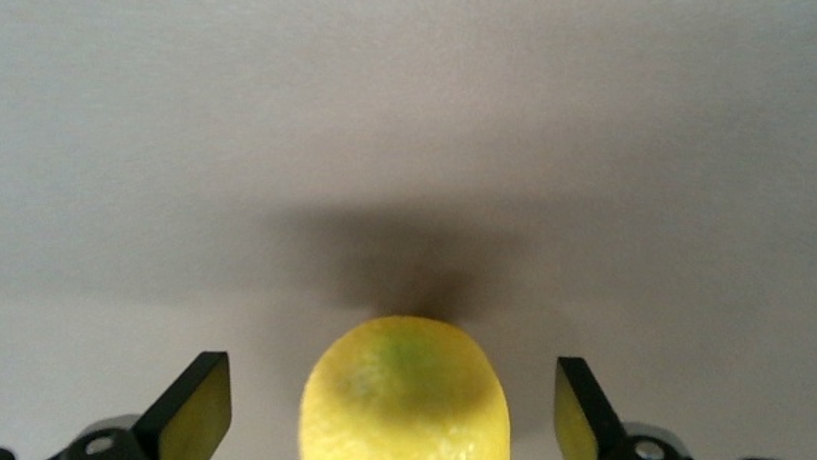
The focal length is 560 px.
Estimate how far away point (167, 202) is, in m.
0.180
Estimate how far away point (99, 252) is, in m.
0.191
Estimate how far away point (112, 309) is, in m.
0.202
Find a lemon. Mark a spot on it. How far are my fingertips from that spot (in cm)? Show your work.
Where the fingertips would meet: pixel (393, 384), depth ≈ 16.4 cm
Lemon: pixel (404, 416), depth ≈ 13.7 cm
Forward = object depth - fingertip depth = 13.7 - 16.4 = -2.7 cm
Right of the fingertips ≈ 0.4 cm
Down from the fingertips ≈ -0.2 cm
Straight-line distance = sqrt(forward^2 + right^2 + down^2) = sqrt((-2.7)^2 + 0.4^2 + (-0.2)^2) = 2.7 cm
